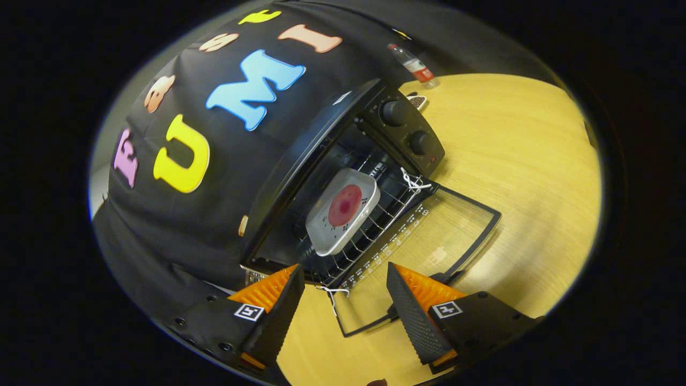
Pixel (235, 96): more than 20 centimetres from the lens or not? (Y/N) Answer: Y
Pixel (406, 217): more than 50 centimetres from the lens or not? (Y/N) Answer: N
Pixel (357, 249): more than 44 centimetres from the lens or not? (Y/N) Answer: N
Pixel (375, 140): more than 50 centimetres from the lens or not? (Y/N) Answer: N
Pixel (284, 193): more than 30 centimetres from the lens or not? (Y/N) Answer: N
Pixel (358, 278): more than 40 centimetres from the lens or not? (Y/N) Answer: N
